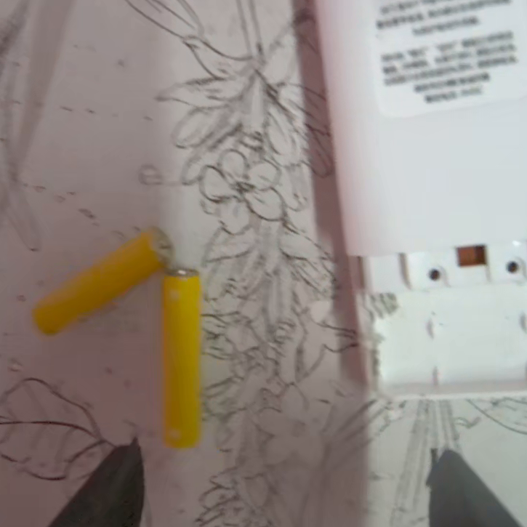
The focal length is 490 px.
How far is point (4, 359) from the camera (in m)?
0.151
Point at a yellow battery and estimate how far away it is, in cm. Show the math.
Pixel: (181, 283)
Endpoints: (182, 270), (182, 447)
Size in pixels = 447 − 270 = 177 px
True size ≈ 4.4 cm
Distance from the camera = focal length × true size ÷ size in pixels = 490 × 4.4 ÷ 177 = 12.2 cm
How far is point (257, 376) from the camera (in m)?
0.133
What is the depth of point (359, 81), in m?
0.108
